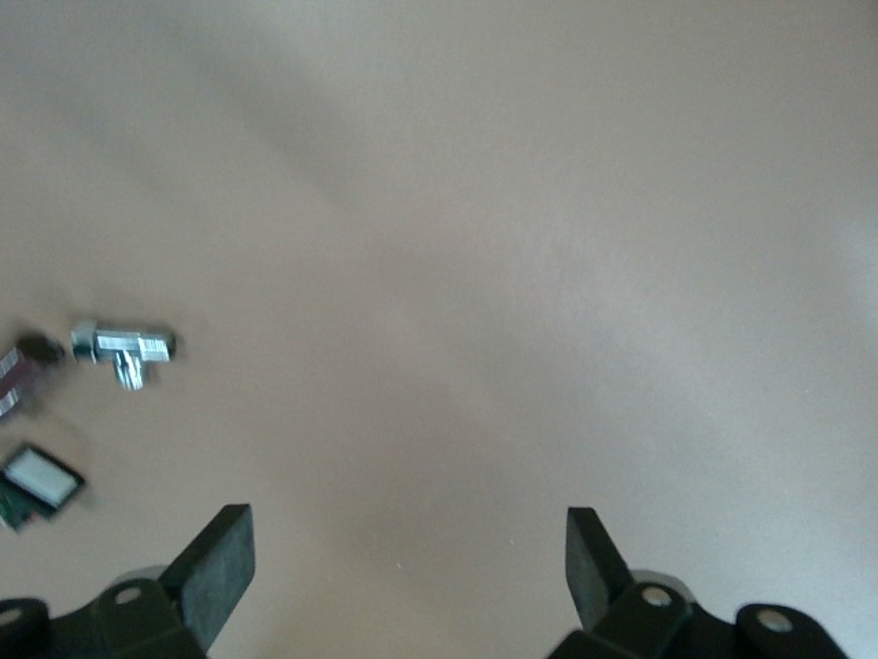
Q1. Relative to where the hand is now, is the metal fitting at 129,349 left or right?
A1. left

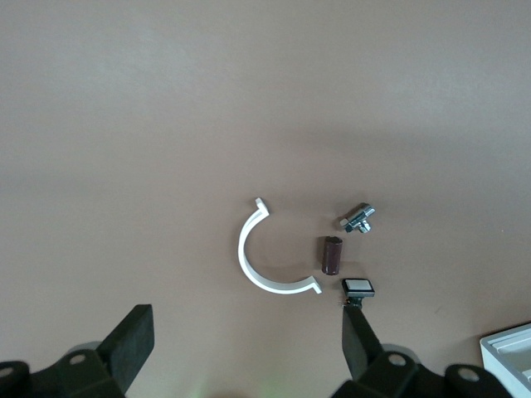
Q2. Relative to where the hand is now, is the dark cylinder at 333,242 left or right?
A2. right

